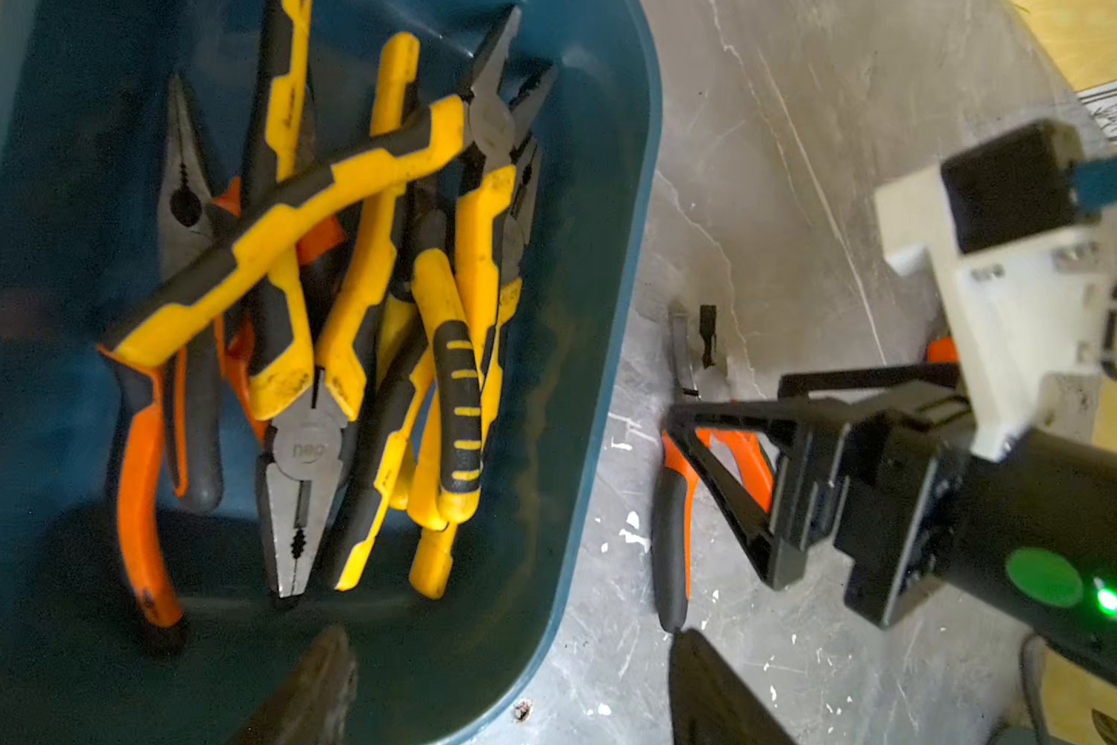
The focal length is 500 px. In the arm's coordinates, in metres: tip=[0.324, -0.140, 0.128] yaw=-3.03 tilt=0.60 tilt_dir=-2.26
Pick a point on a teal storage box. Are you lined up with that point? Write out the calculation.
Teal storage box: at (22, 683)
Spot straight below the gripper: (388, 509)
Offset right in the picture ≈ -0.096 m
Offset up in the picture ≈ -0.022 m
Picture right, in the arm's axes = (cos(yaw), sin(yaw)) = (cos(-3.03), sin(-3.03)) = (-0.994, -0.111)
Picture up, in the arm's axes = (-sin(yaw), cos(yaw)) = (0.111, -0.994)
Move = offset right × picture right + offset up × picture up = -0.096 × (-0.994, -0.111) + (-0.022) × (0.111, -0.994) = (0.093, 0.033) m
Goal = tip + move = (0.324, -0.140) + (0.093, 0.033) = (0.417, -0.107) m
Distance to move = √(0.093² + 0.033²) = 0.099 m
Lined up (within 0.02 m)? 0.099 ≥ 0.02, so no
